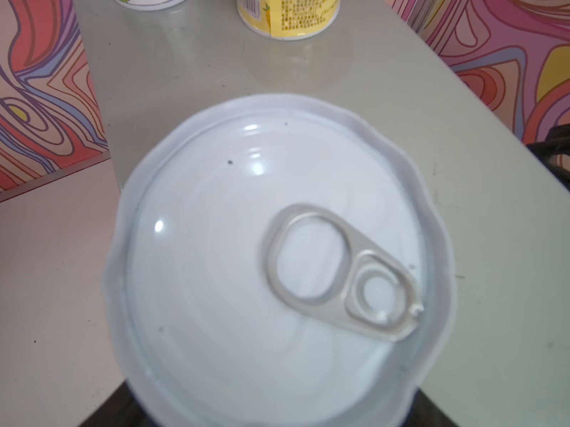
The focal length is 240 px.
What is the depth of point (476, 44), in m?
0.565
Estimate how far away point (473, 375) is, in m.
0.096
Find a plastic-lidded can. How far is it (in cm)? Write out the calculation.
Location: (284, 20)
Edges: (242, 19), (333, 19)
Size in the image = 333 - 242 = 91 px
Real size ≈ 6.3 cm
Distance from the camera = focal length · real size / size in the image = 240 · 6.3 / 91 = 16.6 cm
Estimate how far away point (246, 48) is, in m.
0.163
